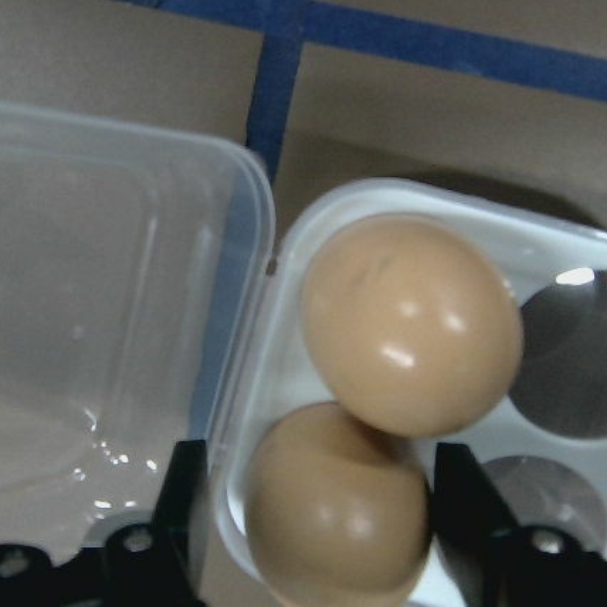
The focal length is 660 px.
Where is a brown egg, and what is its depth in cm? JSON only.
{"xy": [413, 322], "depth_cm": 11.9}
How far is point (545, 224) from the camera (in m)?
0.147
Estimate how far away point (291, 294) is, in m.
0.150
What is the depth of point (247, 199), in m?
0.170
